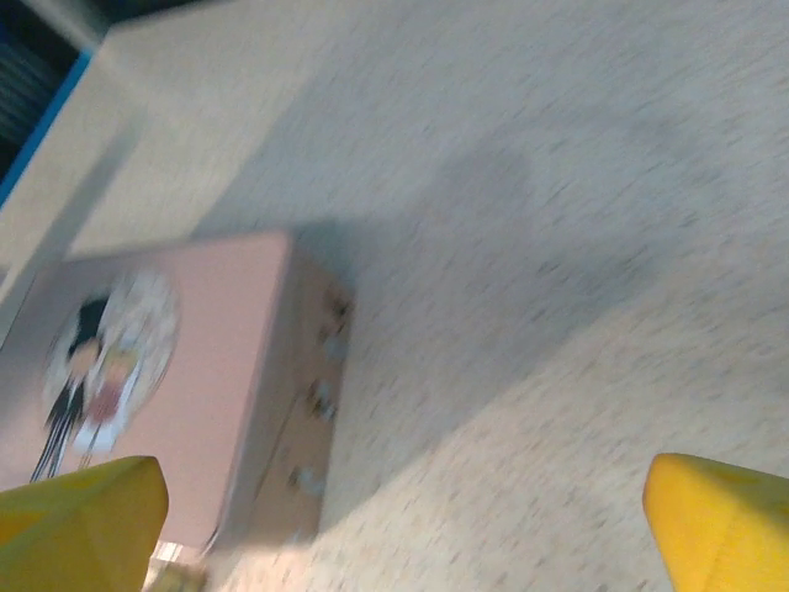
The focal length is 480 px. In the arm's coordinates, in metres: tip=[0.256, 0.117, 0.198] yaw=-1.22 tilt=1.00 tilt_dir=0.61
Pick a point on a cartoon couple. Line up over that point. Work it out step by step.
Cartoon couple: at (91, 401)
Spot straight below the gripper: (539, 529)
Offset right in the picture ≈ -0.243 m
Offset up in the picture ≈ 0.071 m
Picture right, in the arm's axes = (cos(yaw), sin(yaw)) = (cos(-1.22), sin(-1.22)) = (0.344, -0.939)
Picture up, in the arm's axes = (-sin(yaw), cos(yaw)) = (0.939, 0.344)
Move = offset right × picture right + offset up × picture up = -0.243 × (0.344, -0.939) + 0.071 × (0.939, 0.344) = (-0.017, 0.253) m
Target = tip + move = (0.256, 0.117) + (-0.017, 0.253) = (0.239, 0.370) m
Distance to move = √((-0.017)² + 0.253²) = 0.254 m
Already lined up (within 0.02 m)? 0.254 ≥ 0.02, so no
